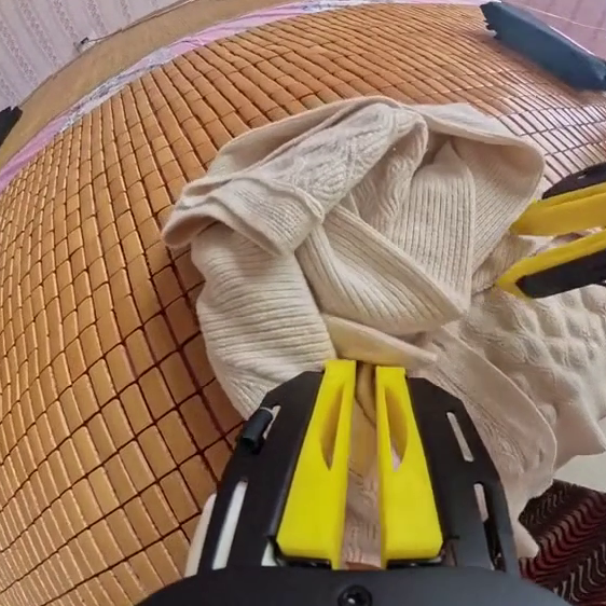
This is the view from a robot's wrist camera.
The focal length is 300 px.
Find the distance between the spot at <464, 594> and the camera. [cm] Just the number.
3.2
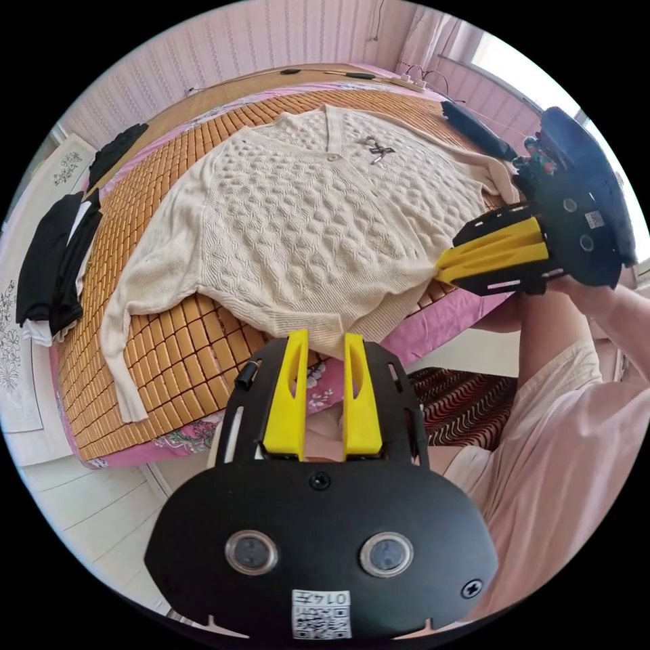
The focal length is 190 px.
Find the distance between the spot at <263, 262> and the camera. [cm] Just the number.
21.0
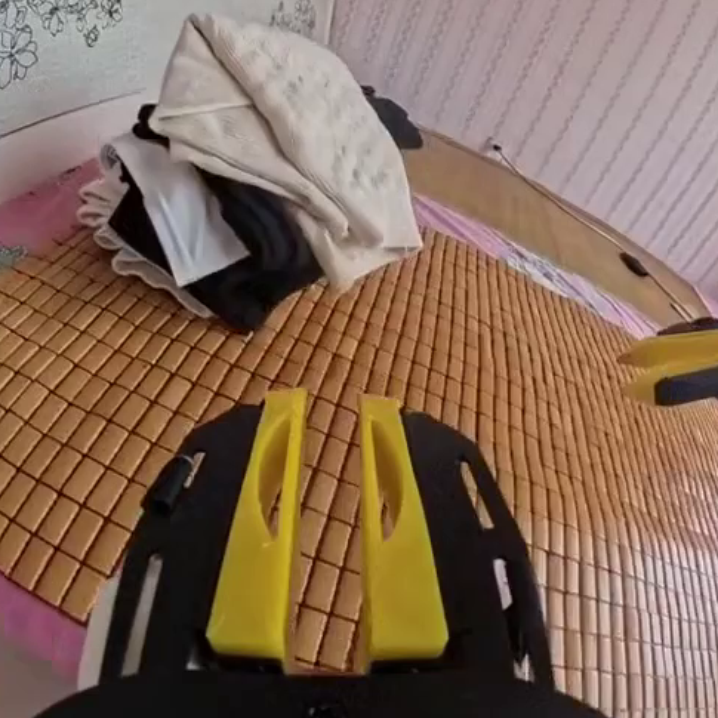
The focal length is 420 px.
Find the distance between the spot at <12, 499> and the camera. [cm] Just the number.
22.6
